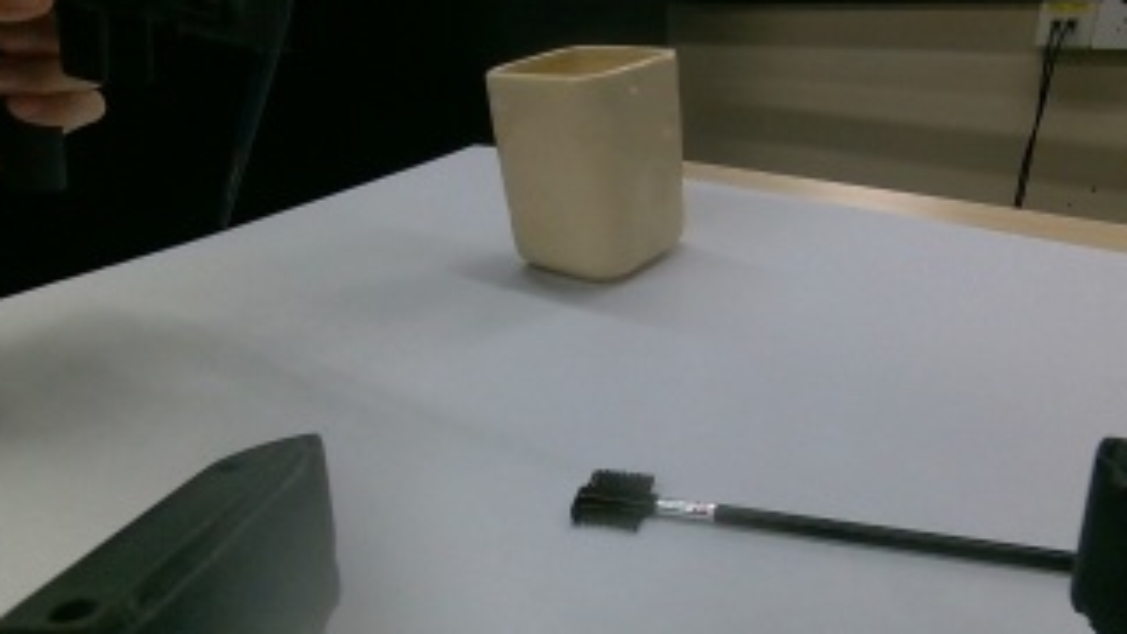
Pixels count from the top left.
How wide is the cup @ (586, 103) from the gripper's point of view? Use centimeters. 9.8
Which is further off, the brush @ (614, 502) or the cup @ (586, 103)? cup
